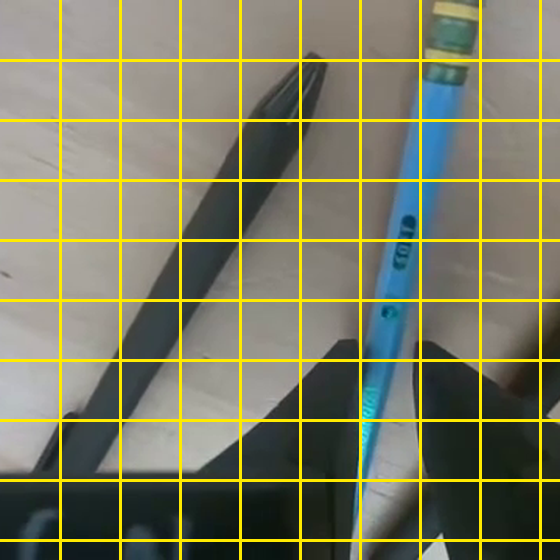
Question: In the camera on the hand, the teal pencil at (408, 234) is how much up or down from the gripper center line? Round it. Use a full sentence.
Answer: In the gripper frame, the vertical correction needed to align with the teal pencil at (408, 234) is 3 centimeters up.

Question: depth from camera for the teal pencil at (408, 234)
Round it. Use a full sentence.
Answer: The camera is separated from the teal pencil at (408, 234) by 10 centimeters.

